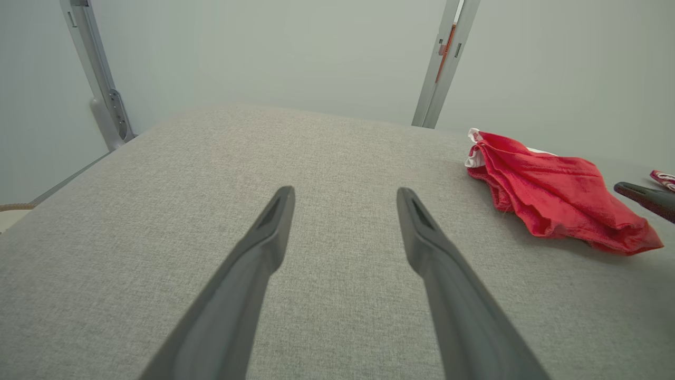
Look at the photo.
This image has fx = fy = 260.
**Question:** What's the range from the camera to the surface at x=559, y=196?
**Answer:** It's about 0.258 meters away.

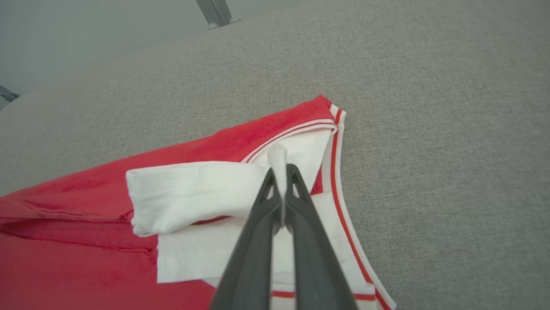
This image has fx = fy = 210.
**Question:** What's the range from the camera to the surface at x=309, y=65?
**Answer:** It's about 0.232 meters away.

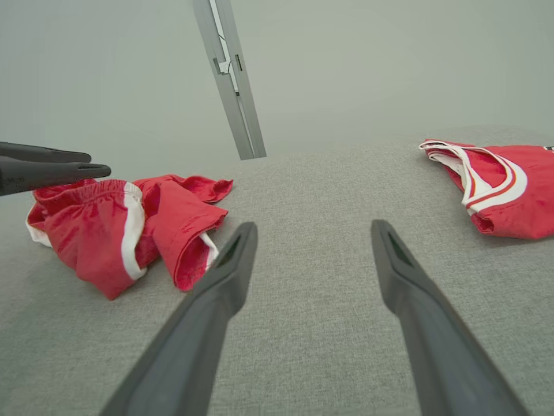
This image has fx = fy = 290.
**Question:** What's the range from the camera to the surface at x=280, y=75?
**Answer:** It's about 0.676 meters away.

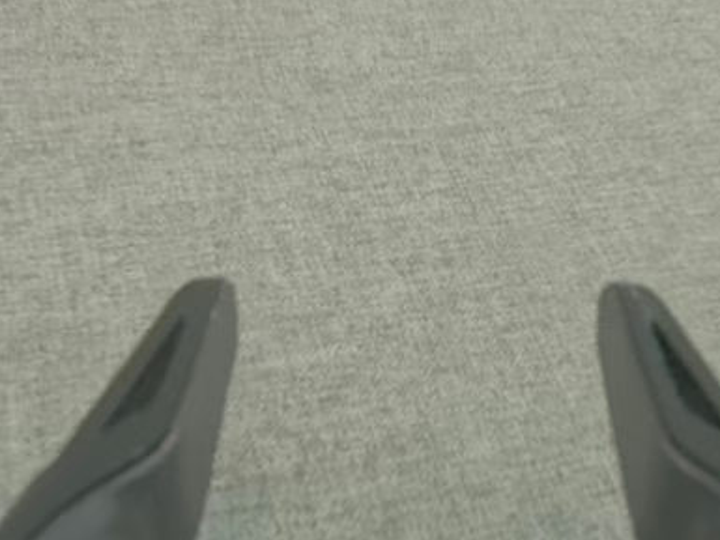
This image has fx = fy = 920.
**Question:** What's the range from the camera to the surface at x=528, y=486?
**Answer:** It's about 0.133 meters away.

